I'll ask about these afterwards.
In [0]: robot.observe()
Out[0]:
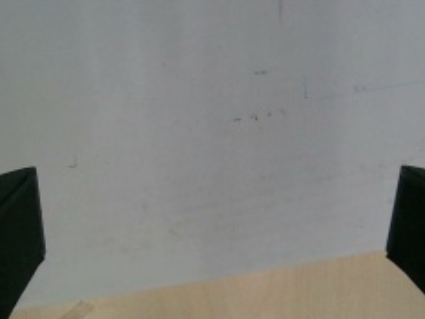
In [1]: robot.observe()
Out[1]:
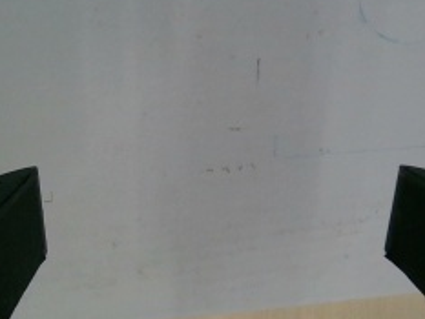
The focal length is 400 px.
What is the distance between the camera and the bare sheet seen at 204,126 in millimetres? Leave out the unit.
252
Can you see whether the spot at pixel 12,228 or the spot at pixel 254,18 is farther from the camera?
spot at pixel 254,18
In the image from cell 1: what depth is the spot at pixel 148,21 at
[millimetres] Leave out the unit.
226
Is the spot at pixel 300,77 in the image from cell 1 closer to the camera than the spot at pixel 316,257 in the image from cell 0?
Yes
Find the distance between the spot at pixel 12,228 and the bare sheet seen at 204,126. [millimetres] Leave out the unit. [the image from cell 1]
182
